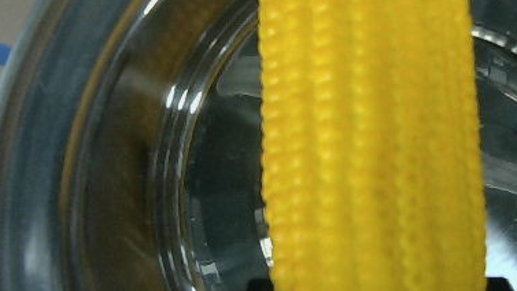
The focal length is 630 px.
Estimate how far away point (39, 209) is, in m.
0.167
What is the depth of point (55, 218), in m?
0.171
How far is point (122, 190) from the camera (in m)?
0.202
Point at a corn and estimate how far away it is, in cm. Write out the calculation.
Pixel: (372, 187)
Edge pixels: (263, 156), (479, 152)
Span in the image = sqrt((479 - 263)^2 + (156 - 152)^2) = 216 px
True span ≈ 5.1 cm
Distance = focal length * true span / span in the image = 630 * 5.1 / 216 = 14.9 cm
